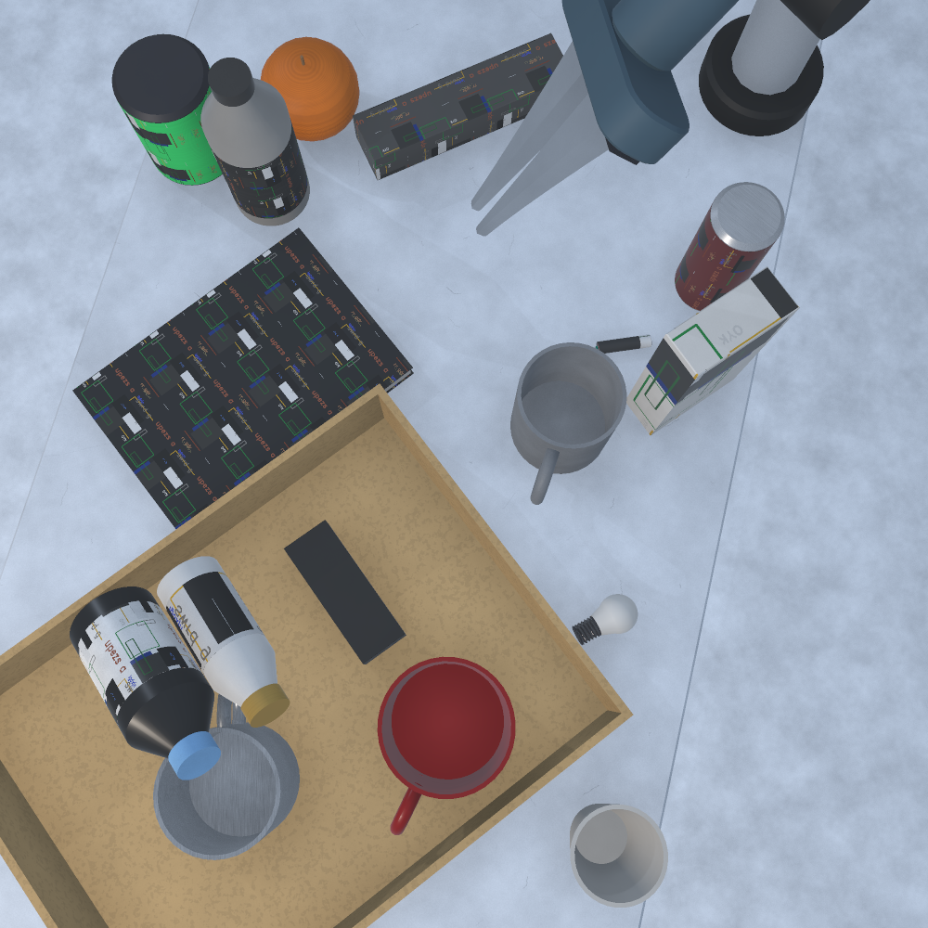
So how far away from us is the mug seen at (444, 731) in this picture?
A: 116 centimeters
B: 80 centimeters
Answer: B
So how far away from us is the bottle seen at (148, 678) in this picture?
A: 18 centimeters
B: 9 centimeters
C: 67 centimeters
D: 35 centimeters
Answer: C
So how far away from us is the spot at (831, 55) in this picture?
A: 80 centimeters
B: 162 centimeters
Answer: B
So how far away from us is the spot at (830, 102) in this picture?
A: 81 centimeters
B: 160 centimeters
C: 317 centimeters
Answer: B
